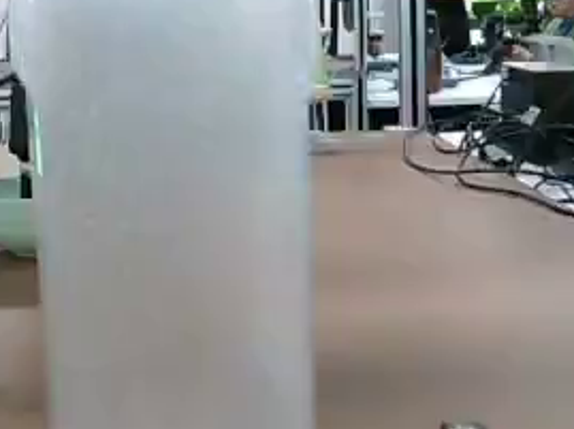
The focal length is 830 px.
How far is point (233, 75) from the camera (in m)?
0.212
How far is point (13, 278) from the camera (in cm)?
64.8
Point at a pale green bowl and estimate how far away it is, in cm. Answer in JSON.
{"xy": [3, 218], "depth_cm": 66.1}
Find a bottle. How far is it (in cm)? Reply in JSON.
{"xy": [165, 26], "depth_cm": 20.7}
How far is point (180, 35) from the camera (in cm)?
20.7
